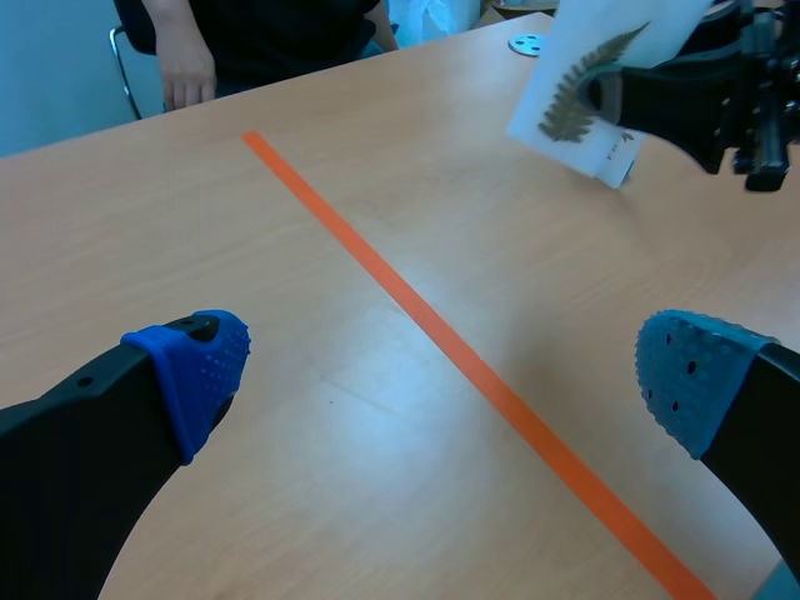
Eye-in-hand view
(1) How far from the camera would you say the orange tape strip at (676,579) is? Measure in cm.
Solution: 27.8
